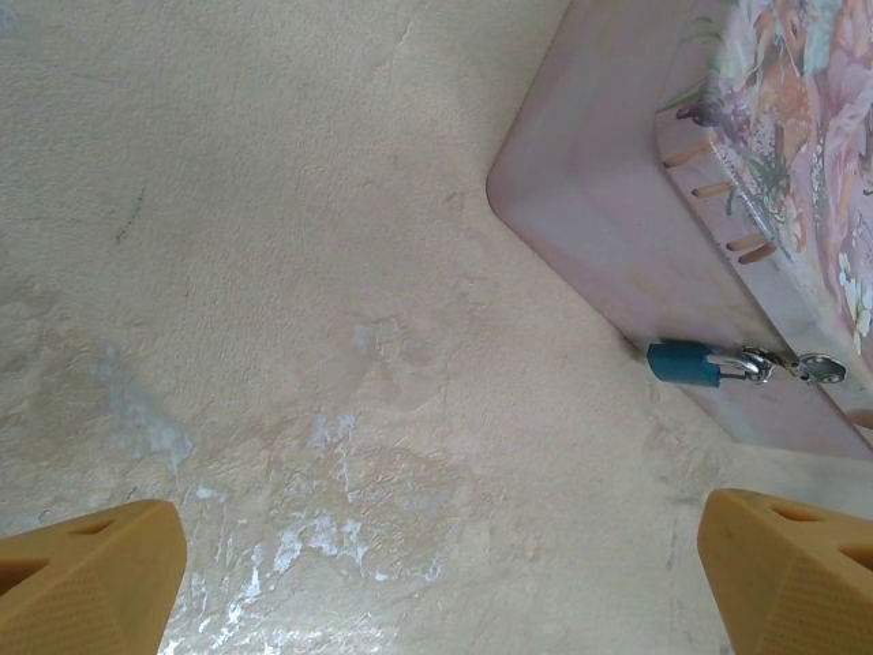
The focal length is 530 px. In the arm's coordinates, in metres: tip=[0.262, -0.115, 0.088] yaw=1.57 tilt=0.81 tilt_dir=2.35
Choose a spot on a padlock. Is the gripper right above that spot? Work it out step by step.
Padlock: at (682, 363)
Going straight down, the gripper lands at: (280, 458)
Error right in the image ~ 0.164 m
Error up in the image ~ 0.029 m
Image right, in the arm's axes = (cos(yaw), sin(yaw)) = (cos(1.57), sin(1.57)) = (0.001, 1.000)
Image up, in the arm's axes = (-sin(yaw), cos(yaw)) = (-1.000, 0.001)
Move = error right * image right + error up * image up = 0.164 * (0.001, 1.000) + 0.029 * (-1.000, 0.001) = (-0.029, 0.164) m
Goal = tip + move = (0.262, -0.115) + (-0.029, 0.164) = (0.233, 0.049) m
Length of the move = sqrt((-0.029)**2 + 0.164**2) = 0.167 m
Lined up (within 0.02 m)? 0.167 >= 0.02, so no
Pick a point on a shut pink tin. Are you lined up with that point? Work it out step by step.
Shut pink tin: at (614, 205)
Going straight down, the gripper lands at: (280, 458)
Error right in the image ~ 0.085 m
Error up in the image ~ 0.078 m
Image right, in the arm's axes = (cos(yaw), sin(yaw)) = (cos(1.57), sin(1.57)) = (0.001, 1.000)
Image up, in the arm's axes = (-sin(yaw), cos(yaw)) = (-1.000, 0.001)
Move = error right * image right + error up * image up = 0.085 * (0.001, 1.000) + 0.078 * (-1.000, 0.001) = (-0.078, 0.085) m
Goal = tip + move = (0.262, -0.115) + (-0.078, 0.085) = (0.184, -0.030) m
Length of the move = sqrt((-0.078)**2 + 0.085**2) = 0.115 m
Lined up (within 0.02 m)? 0.115 >= 0.02, so no
